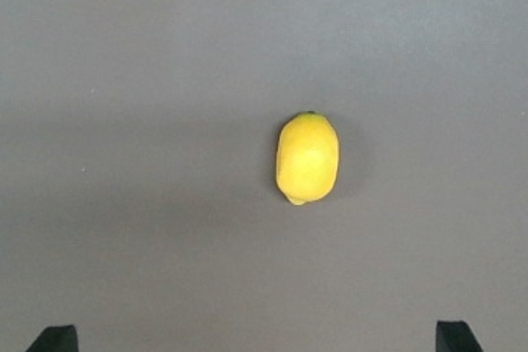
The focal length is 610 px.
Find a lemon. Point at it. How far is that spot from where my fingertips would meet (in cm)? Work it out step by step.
Where the fingertips would meet: at (257, 333), depth ~ 16.4 cm
Lemon: at (310, 141), depth ~ 56.0 cm
Forward = object depth - fingertip depth = 56.0 - 16.4 = 39.6 cm
Right of the fingertips ~ 2.2 cm
Down from the fingertips ~ -3.4 cm
Distance = sqrt(forward**2 + right**2 + down**2) = sqrt(39.6**2 + 2.2**2 + (-3.4)**2) = 39.8 cm
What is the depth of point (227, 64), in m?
0.610
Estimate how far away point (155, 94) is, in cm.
61.4
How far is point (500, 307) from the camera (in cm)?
64.1
